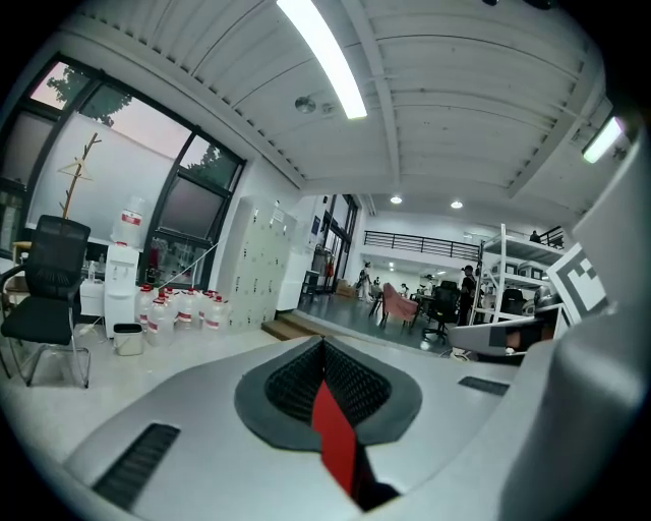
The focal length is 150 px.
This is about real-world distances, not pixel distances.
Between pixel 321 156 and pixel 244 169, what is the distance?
4.141 ft

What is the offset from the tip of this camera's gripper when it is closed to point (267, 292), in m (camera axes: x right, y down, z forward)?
(-0.783, 0.382, 2.025)

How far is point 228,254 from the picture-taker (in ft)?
5.892

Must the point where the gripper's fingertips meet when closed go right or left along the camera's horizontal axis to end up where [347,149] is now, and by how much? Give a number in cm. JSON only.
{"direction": "right", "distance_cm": 37.9}

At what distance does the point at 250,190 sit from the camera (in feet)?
6.921

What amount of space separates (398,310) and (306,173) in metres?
3.132

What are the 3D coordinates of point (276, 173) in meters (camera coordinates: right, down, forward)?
(-0.786, -1.573, 2.445)

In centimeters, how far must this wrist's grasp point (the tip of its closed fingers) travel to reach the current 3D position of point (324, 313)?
286.5

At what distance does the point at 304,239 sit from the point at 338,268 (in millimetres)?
1963

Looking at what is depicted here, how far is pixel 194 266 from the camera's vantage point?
185.8cm

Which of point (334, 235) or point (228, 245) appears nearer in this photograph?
point (228, 245)

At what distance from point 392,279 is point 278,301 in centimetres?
408.8

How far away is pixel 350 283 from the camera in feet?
16.304

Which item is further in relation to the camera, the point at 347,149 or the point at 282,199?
the point at 282,199

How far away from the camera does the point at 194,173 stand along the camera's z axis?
1557 millimetres

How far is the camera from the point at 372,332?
7.577ft

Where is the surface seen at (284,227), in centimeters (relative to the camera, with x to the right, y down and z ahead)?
(-54.7, -52.6, 224.8)

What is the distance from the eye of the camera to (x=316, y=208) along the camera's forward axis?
12.168 feet

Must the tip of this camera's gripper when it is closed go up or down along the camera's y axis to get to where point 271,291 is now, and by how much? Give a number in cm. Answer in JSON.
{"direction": "down", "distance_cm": 37.9}

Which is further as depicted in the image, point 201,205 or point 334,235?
point 334,235

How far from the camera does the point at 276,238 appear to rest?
84.67 inches

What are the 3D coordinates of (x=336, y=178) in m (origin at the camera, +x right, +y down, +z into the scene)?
(0.291, -1.590, 2.697)

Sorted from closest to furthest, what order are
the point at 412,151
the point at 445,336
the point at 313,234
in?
the point at 412,151 < the point at 445,336 < the point at 313,234

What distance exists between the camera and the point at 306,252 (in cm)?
362.3

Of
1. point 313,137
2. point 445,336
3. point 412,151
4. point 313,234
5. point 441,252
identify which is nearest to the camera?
point 412,151

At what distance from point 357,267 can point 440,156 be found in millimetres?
3983

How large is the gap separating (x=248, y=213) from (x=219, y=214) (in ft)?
2.283
